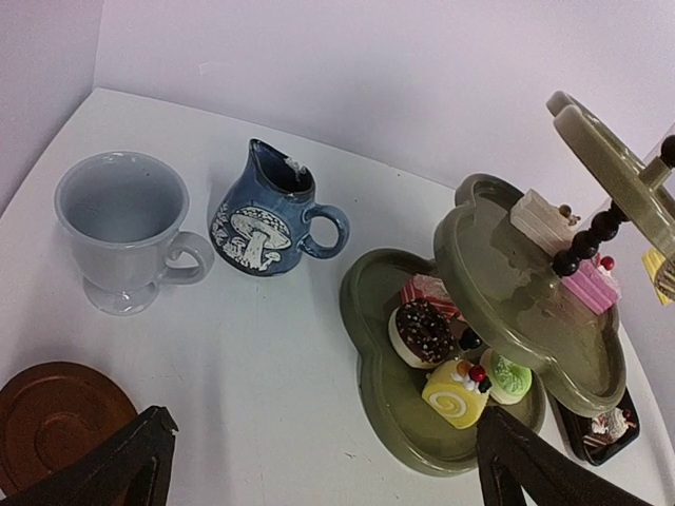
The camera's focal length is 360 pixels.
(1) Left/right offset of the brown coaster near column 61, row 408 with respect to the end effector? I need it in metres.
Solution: 0.168 metres left.
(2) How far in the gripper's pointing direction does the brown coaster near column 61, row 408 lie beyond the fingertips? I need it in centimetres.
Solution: 4.7 centimetres.
